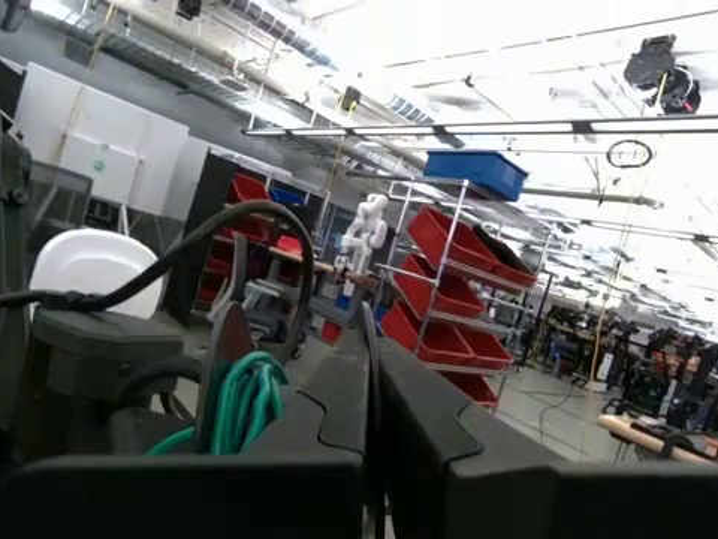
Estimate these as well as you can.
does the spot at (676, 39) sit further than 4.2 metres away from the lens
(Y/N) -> N
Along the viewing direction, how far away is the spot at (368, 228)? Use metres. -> approx. 3.411 metres
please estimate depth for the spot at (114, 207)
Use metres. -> approx. 4.185 metres
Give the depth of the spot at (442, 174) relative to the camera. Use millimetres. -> approx. 3104 millimetres
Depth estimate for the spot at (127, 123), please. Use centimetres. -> approx. 418.5 centimetres
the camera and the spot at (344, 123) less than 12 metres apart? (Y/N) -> Y
